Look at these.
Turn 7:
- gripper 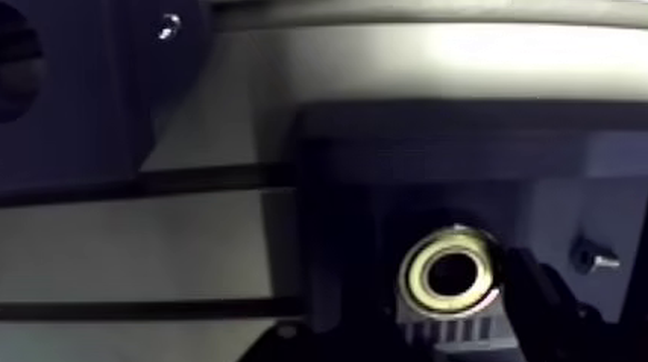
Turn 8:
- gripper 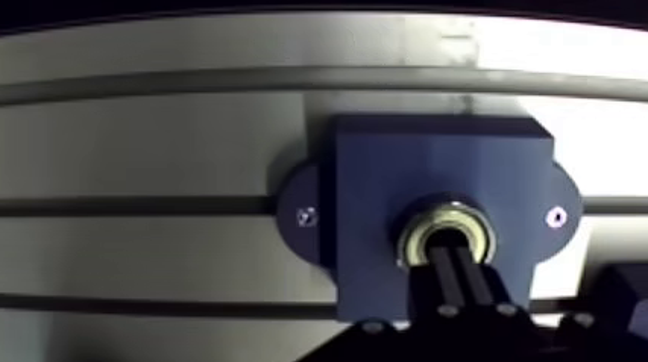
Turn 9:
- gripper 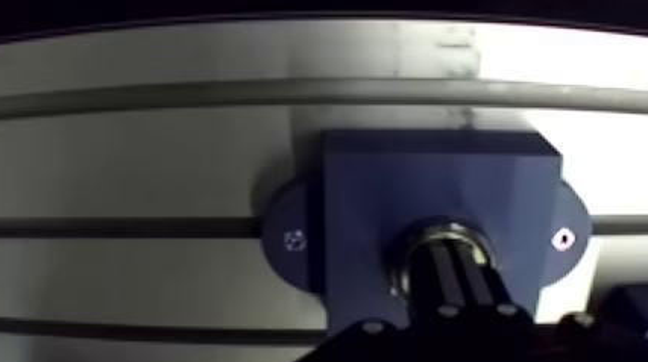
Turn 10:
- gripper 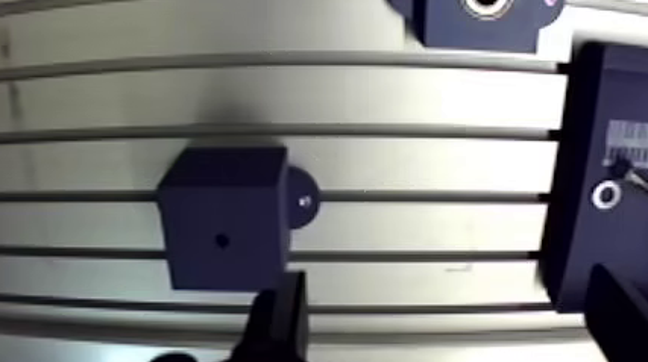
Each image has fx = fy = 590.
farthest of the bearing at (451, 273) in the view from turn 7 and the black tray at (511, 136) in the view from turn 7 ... the bearing
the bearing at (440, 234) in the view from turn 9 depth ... 17.7 cm
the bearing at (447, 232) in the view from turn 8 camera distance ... 19.0 cm
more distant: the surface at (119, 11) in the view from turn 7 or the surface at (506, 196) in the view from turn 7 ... the surface at (506, 196) in the view from turn 7
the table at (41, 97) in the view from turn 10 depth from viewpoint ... 39.2 cm
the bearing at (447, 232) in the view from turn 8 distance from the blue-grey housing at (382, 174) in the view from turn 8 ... 2.9 cm
